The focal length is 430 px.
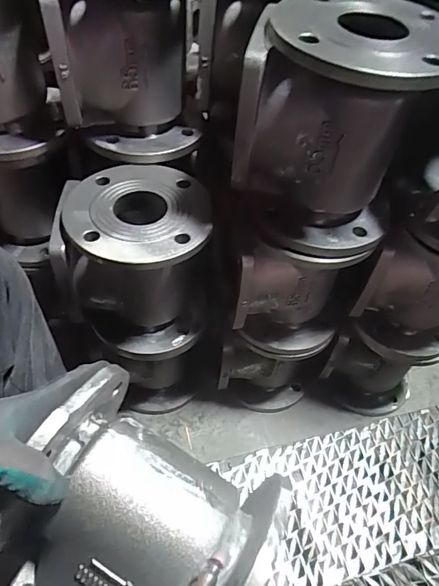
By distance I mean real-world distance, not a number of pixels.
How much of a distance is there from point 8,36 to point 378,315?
0.59 meters

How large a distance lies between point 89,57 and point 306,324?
17.32 inches

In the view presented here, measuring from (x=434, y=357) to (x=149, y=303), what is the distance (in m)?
0.43

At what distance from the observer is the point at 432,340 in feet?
2.14

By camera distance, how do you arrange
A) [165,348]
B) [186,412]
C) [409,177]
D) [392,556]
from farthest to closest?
[186,412] > [165,348] > [409,177] > [392,556]

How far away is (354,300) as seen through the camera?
2.033 feet

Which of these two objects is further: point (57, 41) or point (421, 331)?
point (421, 331)

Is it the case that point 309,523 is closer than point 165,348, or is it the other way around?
point 309,523

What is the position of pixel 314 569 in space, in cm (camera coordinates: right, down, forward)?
(10.5, 30.5, 45.4)

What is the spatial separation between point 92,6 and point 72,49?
5.4cm

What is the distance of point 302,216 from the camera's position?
506 mm

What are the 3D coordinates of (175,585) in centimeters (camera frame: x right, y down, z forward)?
(-3.3, 21.6, 30.3)

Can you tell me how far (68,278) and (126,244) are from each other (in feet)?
0.32

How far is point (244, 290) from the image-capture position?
1.773ft

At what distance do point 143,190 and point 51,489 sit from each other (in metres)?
0.37

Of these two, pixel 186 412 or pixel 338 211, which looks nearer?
pixel 338 211

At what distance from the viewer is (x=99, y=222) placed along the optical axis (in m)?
0.50

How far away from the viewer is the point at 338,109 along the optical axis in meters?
0.40

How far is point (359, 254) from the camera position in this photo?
497mm

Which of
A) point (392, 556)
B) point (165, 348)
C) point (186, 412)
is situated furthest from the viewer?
point (186, 412)

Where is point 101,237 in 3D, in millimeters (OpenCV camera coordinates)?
(-130, -60, 482)

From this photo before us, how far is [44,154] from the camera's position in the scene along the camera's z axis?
566 millimetres

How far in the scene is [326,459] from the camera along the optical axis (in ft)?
1.74
